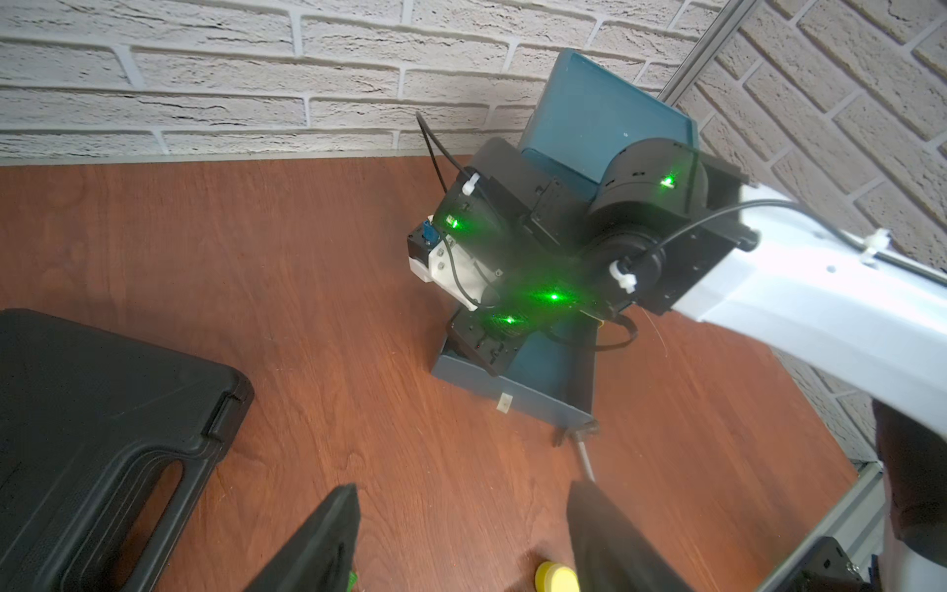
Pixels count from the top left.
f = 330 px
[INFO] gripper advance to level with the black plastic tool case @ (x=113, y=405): 13.3 centimetres
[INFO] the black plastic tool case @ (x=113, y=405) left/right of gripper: Left
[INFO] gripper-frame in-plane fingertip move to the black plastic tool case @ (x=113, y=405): 27.2 centimetres to the left, then 9.3 centimetres down
